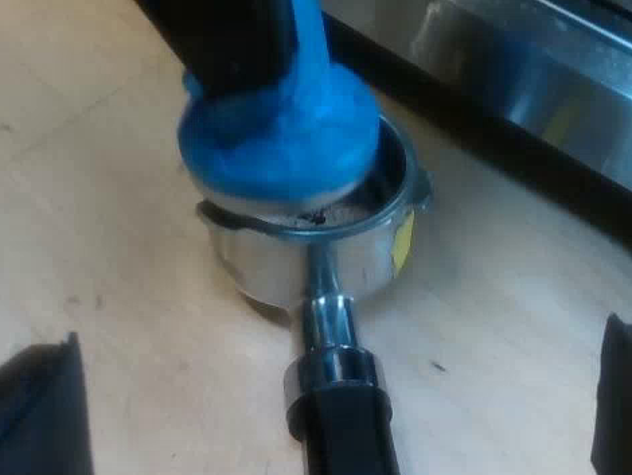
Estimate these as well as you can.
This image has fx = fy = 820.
In the comparison between the spot at pixel (46, 12) and the holder seen at (305, 254), the closer to the camera is the holder seen at (305, 254).
Between the spot at pixel (90, 27) and the tamper seen at (279, 140), the more distant from the lens is the spot at pixel (90, 27).
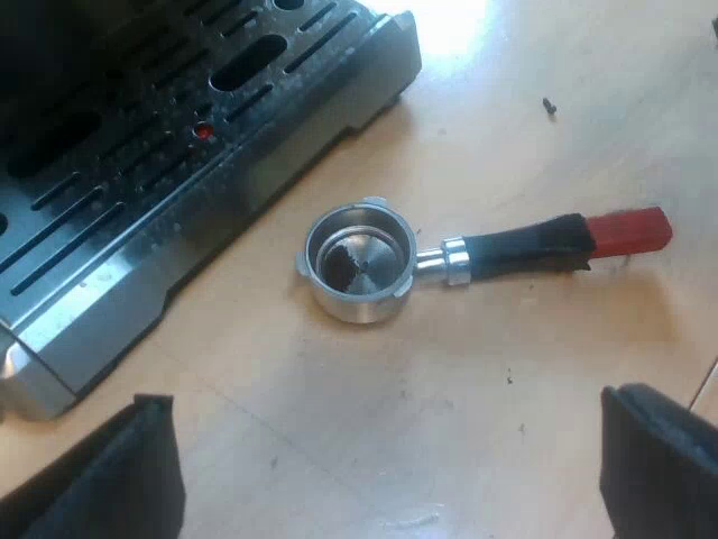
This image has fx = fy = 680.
In the comparison between the spot at pixel (615, 475) and the spot at pixel (24, 421), the closer to the camera is the spot at pixel (615, 475).
